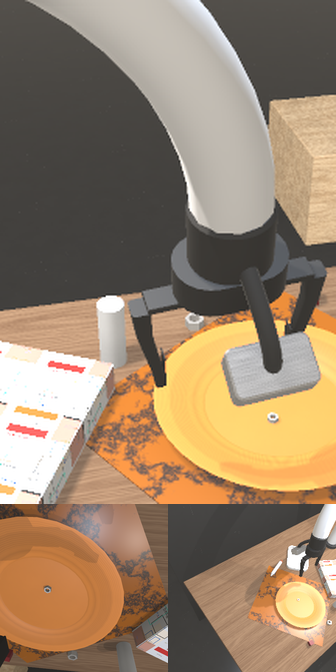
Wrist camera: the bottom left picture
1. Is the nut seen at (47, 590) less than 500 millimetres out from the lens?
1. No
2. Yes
2. Yes
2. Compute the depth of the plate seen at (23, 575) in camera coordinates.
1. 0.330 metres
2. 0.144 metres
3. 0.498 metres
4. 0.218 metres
4. 0.218 metres
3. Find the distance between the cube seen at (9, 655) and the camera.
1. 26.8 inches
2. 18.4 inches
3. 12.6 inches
3. 12.6 inches
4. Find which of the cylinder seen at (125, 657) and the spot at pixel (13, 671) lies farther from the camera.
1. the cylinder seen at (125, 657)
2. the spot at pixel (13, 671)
2. the spot at pixel (13, 671)
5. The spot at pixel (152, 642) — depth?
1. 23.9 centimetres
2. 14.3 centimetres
1. 23.9 centimetres
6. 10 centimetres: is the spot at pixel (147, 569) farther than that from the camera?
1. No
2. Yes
2. Yes
